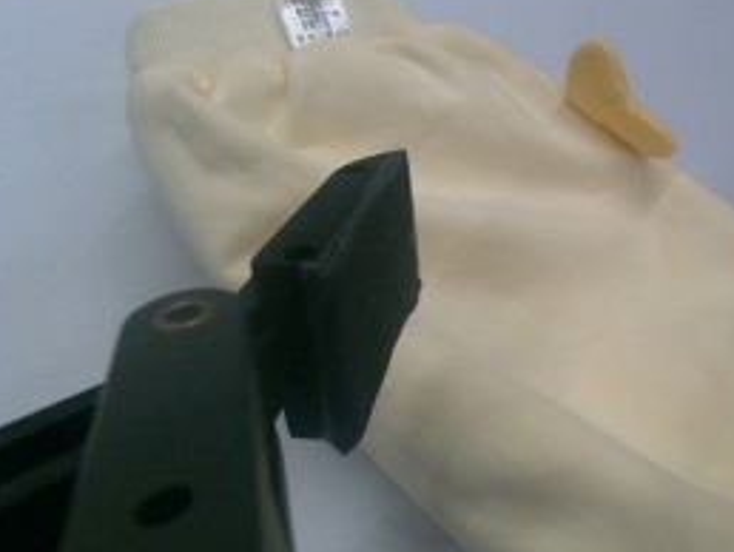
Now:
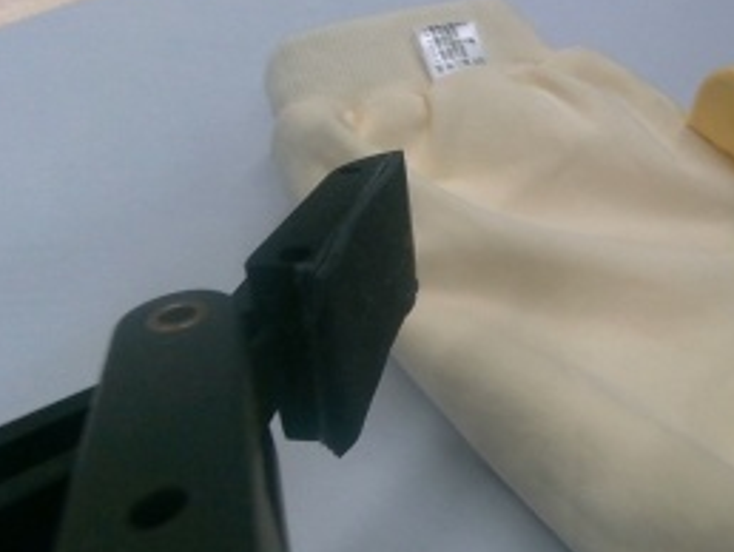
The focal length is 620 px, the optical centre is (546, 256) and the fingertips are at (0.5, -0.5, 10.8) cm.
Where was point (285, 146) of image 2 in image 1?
[137, 112]
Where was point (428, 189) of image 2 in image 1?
[288, 156]
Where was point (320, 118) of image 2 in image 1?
[168, 83]
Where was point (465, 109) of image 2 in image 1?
[325, 78]
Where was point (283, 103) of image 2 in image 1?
[136, 70]
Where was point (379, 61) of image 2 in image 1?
[238, 30]
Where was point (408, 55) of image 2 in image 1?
[268, 25]
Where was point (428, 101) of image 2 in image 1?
[286, 69]
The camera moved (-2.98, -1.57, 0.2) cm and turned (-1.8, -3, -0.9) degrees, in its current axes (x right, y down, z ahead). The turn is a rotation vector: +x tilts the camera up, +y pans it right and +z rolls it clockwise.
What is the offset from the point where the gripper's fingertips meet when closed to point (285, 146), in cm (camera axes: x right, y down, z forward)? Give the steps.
Match in image 1: (137, 112)
Lens distortion: small
Without the rotation = (137, 112) rotated by (1.8, 3, 0.9) degrees = (181, 90)
Disparity in x = 181 - 285 = -104 px
Pixels from centre = 181 - 546 = -365 px
Depth = (focal length * move right - pixels from centre * move ahead) / disparity = (620 * (-2.98) - (-365) * 0.2) / (-104) = (-1847.6 - (-73)) / (-104) = -1774.6 / (-104) = 17.1 cm
Right of the camera = (x - centre x) * depth / focal length = (285 - 546) * 17.1 / 620 = -7.2 cm
Down from the camera = (y - centre y) * depth / focal length = (146 - 256) * 17.1 / 620 = -3.0 cm
Offset = (right, down, depth) - fingertips = (-7.2, -3.0, 17.1) - (0.5, -0.5, 10.8) = (-7.7, -2.5, 6.3) cm
If I closed now, would that point be between the fingertips? no
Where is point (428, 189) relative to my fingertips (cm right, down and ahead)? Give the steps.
Match in image 1: (288, 156)
Lens distortion: small
Without the rotation = (288, 156) rotated by (1.8, 3, 0.9) degrees = (326, 134)
Disparity in x = 326 - 428 = -102 px
Pixels from centre = 326 - 546 = -220 px
Depth = (focal length * move right - pixels from centre * move ahead) / disparity = (620 * (-2.98) - (-220) * 0.2) / (-102) = (-1847.6 - (-44)) / (-102) = -1803.6 / (-102) = 17.7 cm
Right of the camera = (x - centre x) * depth / focal length = (428 - 546) * 17.7 / 620 = -3.4 cm
Down from the camera = (y - centre y) * depth / focal length = (189 - 256) * 17.7 / 620 = -1.9 cm
Offset = (right, down, depth) - fingertips = (-3.4, -1.9, 17.7) - (0.5, -0.5, 10.8) = (-3.9, -1.4, 6.9) cm
If I closed now, would that point be between the fingertips? no
